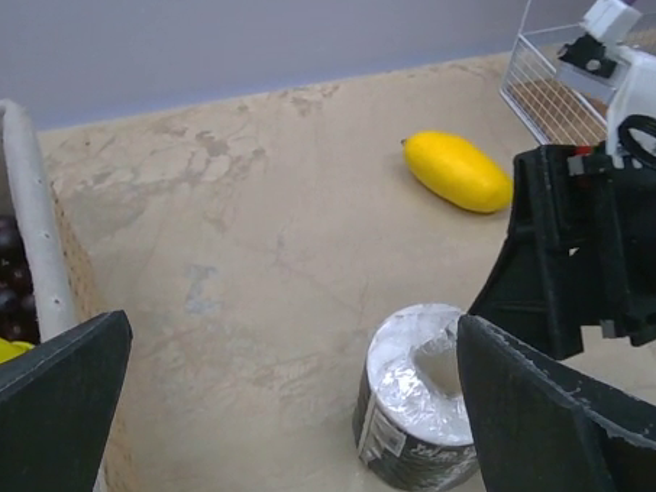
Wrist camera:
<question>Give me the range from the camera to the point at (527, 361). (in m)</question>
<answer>0.109 m</answer>
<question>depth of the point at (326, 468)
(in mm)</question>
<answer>418 mm</answer>
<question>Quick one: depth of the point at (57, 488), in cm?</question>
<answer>10.7 cm</answer>
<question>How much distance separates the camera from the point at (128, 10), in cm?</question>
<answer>57.9 cm</answer>
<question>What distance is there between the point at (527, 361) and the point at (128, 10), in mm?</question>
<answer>594 mm</answer>
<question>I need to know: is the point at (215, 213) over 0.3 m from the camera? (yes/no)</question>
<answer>yes</answer>
